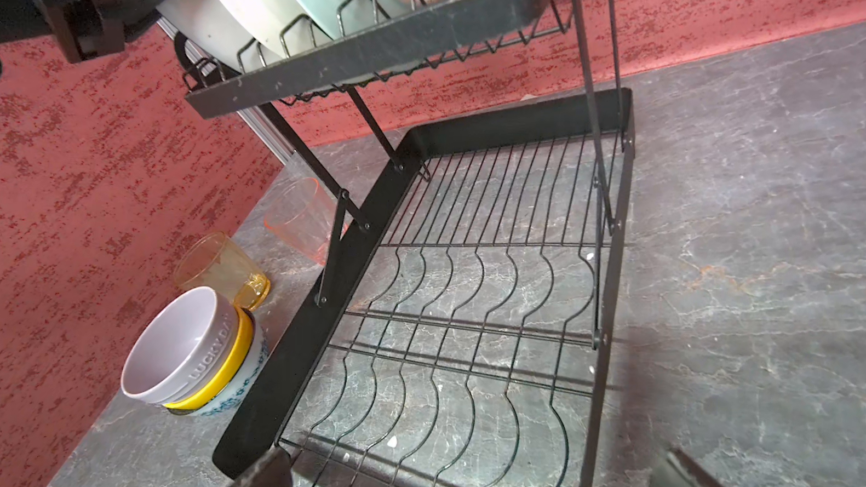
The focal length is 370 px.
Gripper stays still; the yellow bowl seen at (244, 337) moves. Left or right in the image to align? Right
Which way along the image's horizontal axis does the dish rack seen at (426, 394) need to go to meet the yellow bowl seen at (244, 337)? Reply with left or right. Left
